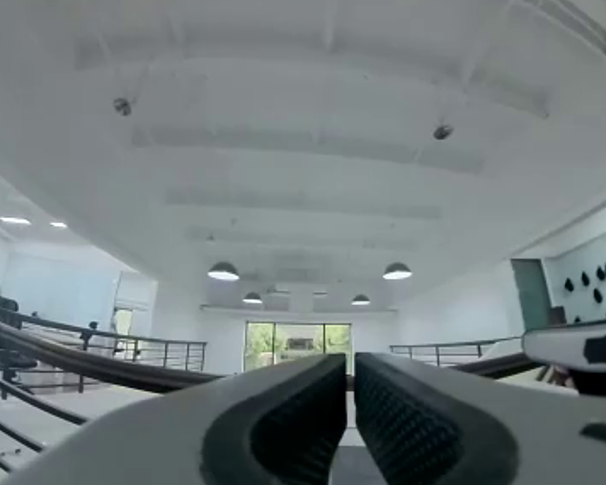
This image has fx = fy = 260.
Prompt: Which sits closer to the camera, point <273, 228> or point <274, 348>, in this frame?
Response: Point <273, 228> is the nearer one.

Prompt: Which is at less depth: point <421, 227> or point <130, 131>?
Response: Point <130, 131>, it seems.

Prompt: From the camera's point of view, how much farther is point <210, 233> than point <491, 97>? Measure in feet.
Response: Just about 11.9 feet.

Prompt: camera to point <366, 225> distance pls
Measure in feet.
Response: 17.2 feet from the camera.

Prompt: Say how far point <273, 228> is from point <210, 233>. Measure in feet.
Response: The distance is about 5.0 feet.

